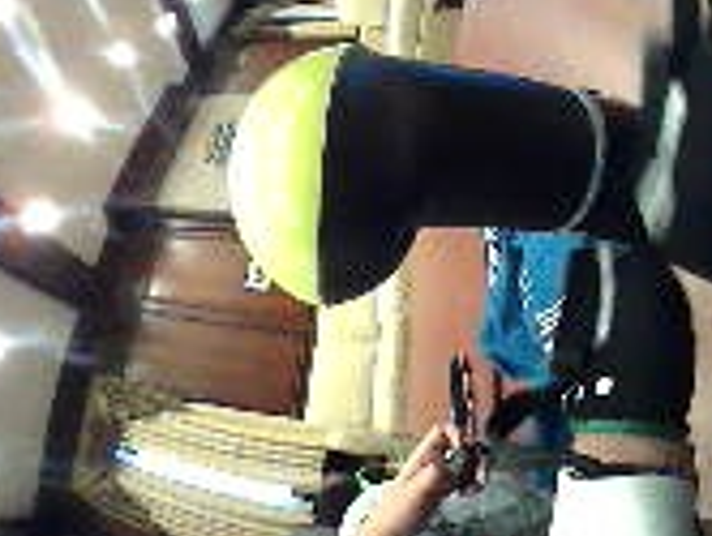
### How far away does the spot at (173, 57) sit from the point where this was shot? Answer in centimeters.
About 433.8 cm.

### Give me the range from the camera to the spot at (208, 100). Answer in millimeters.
About 4700 mm.

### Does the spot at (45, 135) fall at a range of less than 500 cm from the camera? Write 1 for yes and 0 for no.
1

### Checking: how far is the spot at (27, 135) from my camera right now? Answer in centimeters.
About 230.9 cm.

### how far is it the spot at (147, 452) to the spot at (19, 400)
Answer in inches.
About 66.3 in.

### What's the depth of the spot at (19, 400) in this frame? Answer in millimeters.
About 2455 mm.

